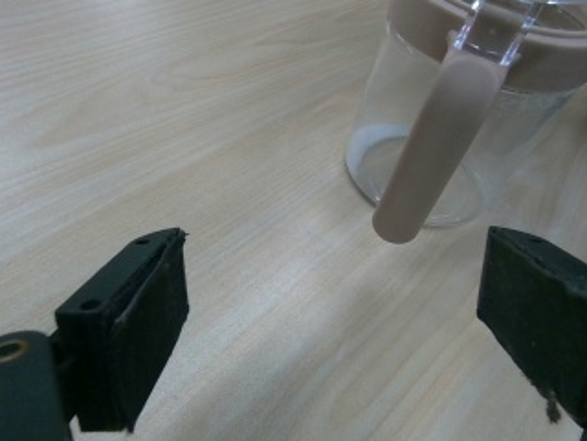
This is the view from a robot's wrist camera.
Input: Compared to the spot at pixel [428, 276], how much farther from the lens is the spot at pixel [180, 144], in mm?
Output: 29 millimetres
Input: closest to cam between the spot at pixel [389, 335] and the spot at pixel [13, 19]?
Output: the spot at pixel [389, 335]
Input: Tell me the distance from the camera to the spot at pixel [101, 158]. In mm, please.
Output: 187 millimetres
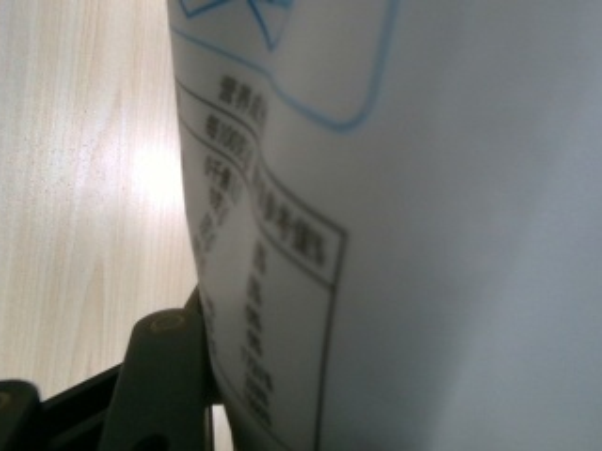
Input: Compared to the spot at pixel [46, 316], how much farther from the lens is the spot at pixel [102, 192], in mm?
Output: 29 millimetres
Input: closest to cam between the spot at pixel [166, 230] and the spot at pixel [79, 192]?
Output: the spot at pixel [79, 192]
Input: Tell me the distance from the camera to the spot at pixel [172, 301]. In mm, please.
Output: 298 millimetres
